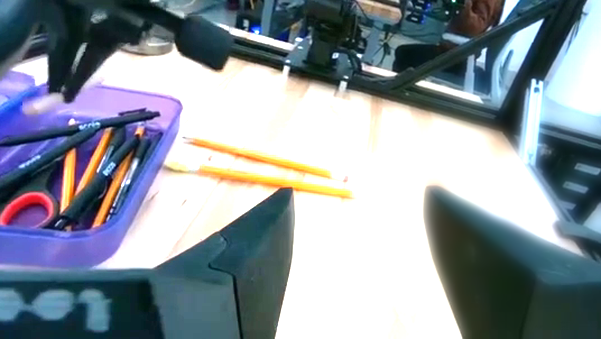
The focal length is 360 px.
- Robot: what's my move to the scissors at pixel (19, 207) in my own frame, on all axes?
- Left 9.5 inches, down 3.3 inches and forward 5.4 inches
